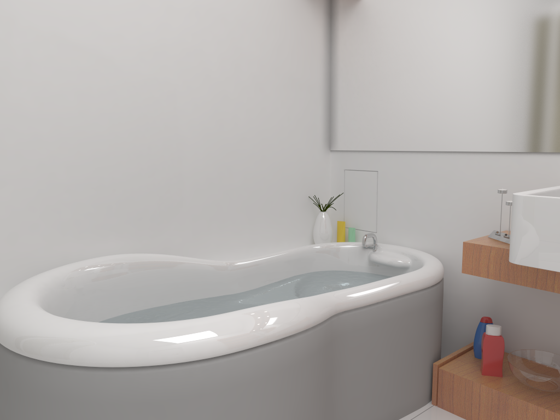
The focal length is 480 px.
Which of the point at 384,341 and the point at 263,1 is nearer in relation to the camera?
the point at 384,341

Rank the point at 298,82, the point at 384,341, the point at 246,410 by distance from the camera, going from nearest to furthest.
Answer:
the point at 246,410
the point at 384,341
the point at 298,82

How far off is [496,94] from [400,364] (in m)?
1.19

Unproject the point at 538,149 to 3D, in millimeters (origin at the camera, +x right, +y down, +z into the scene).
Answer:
(1035, -242, 1943)

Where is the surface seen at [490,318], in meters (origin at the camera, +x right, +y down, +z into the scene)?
(0.89, 0.46, 2.04)

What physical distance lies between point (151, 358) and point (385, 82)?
6.15 ft

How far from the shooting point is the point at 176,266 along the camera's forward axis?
2.03 meters

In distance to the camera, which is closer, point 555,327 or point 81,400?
point 81,400

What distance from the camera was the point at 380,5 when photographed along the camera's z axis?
2451 millimetres

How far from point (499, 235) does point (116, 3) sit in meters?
1.77

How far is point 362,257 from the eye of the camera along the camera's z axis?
2493mm

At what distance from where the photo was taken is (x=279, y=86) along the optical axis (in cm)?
252

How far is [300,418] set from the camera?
4.54 ft

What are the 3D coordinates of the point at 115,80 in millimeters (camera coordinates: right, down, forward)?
(-665, -523, 1962)

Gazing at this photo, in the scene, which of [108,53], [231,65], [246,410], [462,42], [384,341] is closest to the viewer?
[246,410]

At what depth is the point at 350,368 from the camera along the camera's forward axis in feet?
5.62

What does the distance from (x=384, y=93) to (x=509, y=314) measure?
1211 millimetres

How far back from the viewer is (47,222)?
6.06ft

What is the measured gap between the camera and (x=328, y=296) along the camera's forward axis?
163cm

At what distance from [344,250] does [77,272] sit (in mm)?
1307

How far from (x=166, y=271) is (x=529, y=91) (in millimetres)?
1643

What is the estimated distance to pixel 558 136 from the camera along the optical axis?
188 centimetres

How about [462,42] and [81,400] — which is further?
[462,42]
